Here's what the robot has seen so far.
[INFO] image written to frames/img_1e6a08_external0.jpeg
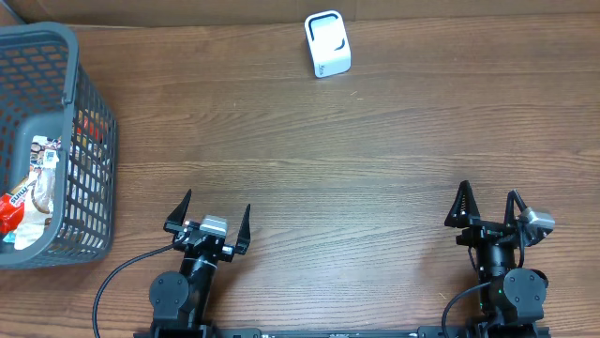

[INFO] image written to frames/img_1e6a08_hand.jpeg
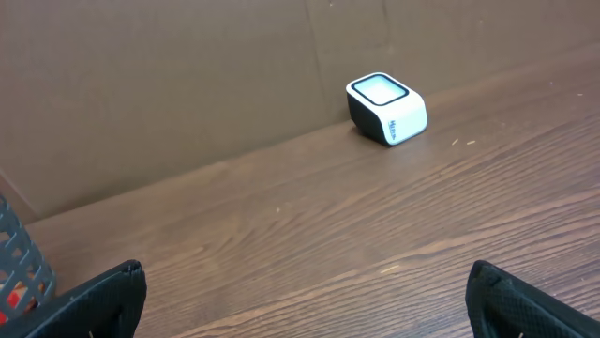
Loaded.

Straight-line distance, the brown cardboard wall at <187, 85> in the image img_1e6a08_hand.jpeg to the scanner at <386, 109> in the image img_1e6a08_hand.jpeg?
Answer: ~0.362m.
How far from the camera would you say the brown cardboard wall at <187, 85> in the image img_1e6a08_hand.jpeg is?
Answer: ~0.566m.
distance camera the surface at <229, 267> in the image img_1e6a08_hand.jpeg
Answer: ~0.357m.
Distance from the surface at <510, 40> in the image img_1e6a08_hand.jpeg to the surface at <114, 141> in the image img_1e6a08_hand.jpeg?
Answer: ~0.839m.
